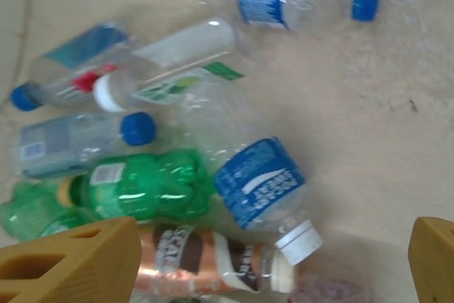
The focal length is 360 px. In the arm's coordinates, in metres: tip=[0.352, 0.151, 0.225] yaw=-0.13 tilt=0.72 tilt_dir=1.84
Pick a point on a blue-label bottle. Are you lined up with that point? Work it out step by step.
Blue-label bottle: at (259, 182)
Where the gripper would land if lowered vertically: (360, 193)
Offset right in the picture: about -0.065 m
Offset up in the picture: about 0.010 m
Picture right, in the arm's axes = (cos(yaw), sin(yaw)) = (cos(-0.13), sin(-0.13)) = (0.992, -0.130)
Picture up, in the arm's axes = (-sin(yaw), cos(yaw)) = (0.130, 0.992)
Move = offset right * picture right + offset up * picture up = -0.065 * (0.992, -0.130) + 0.010 * (0.130, 0.992) = (-0.063, 0.018) m
Goal = tip + move = (0.352, 0.151) + (-0.063, 0.018) = (0.289, 0.169) m
Distance to move = sqrt((-0.063)^2 + 0.018^2) = 0.066 m
Lined up (within 0.02 m)? 0.066 >= 0.02, so no
